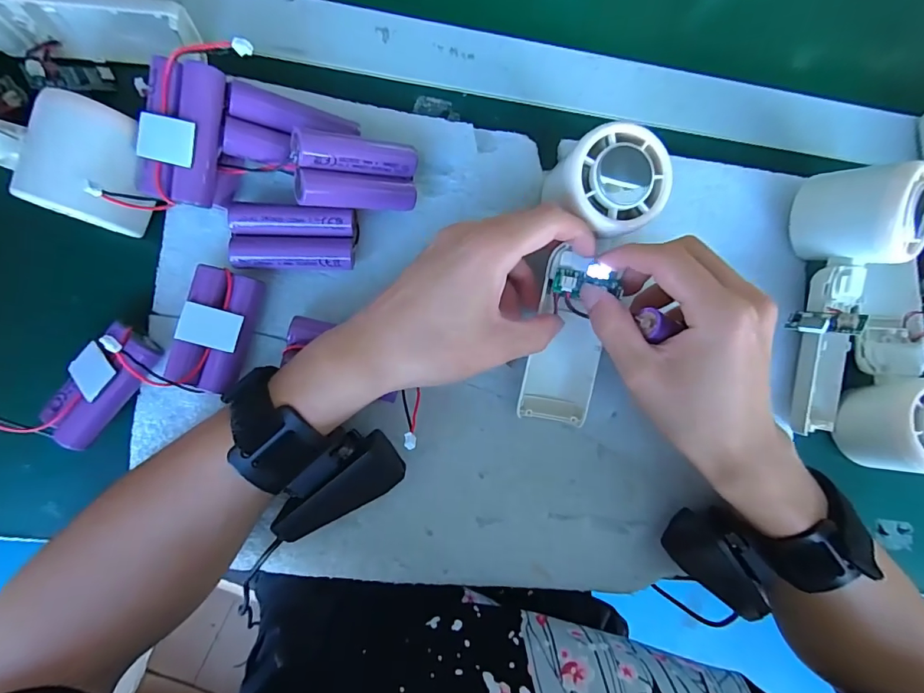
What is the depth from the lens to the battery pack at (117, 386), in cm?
24.3
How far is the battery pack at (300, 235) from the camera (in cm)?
25.5
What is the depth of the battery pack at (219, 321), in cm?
24.9
